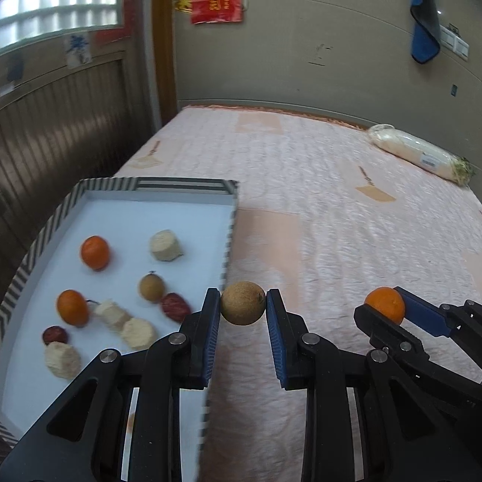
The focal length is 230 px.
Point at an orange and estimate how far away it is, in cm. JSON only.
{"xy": [385, 300], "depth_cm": 12.3}
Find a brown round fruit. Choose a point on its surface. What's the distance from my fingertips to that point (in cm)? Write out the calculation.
Where the fingertips would meet: at (241, 301), depth ≈ 13.1 cm
Brown round fruit: at (243, 300), depth ≈ 11.0 cm
Ahead = object depth - fingertip depth = 11.0 - 13.1 = -2.1 cm
Right of the fingertips ≈ 0.1 cm
Down from the fingertips ≈ -0.6 cm
Total distance = sqrt(ahead^2 + right^2 + down^2) = sqrt((-2.1)^2 + 0.1^2 + (-0.6)^2) = 2.2 cm
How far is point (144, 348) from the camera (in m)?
0.148
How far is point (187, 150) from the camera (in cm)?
37.2
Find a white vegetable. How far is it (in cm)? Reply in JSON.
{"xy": [406, 146], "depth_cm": 38.4}
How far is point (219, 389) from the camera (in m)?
0.143
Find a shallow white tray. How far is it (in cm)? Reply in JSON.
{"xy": [122, 210], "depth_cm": 26.0}
